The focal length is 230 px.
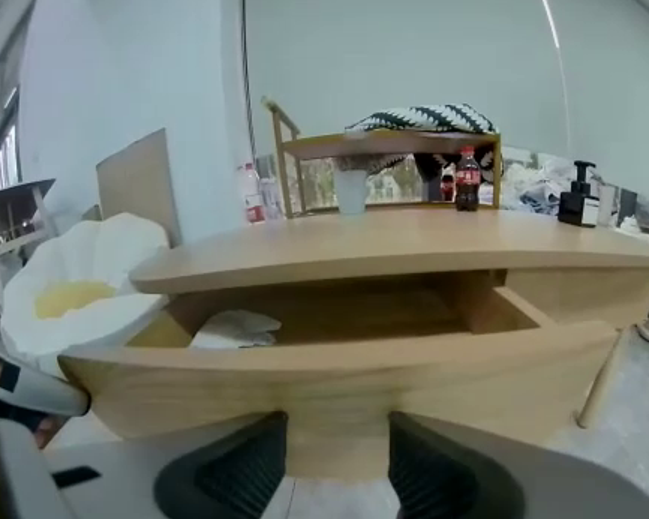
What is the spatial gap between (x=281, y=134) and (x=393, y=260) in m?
0.646

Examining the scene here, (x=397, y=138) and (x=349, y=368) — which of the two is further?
(x=397, y=138)

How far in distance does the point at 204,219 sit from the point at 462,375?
1.211 metres

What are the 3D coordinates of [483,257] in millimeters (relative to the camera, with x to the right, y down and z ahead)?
(126, -6, 159)

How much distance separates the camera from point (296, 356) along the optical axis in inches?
3.61

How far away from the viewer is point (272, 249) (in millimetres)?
236

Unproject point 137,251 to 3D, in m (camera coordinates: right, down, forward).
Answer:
(-0.884, -0.075, 0.930)

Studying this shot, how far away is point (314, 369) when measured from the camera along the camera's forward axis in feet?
0.275

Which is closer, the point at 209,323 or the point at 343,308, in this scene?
the point at 209,323

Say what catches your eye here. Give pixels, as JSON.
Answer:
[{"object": "white cloth", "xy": [234, 327]}]

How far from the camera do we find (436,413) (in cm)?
7.8

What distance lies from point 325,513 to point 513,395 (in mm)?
437

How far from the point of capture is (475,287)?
8.18 inches

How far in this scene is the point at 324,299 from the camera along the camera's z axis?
327 mm

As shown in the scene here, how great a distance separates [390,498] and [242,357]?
0.450 m

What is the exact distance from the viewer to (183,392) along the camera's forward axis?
0.095m

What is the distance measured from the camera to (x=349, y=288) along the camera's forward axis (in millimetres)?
340

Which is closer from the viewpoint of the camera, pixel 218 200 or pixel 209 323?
pixel 209 323
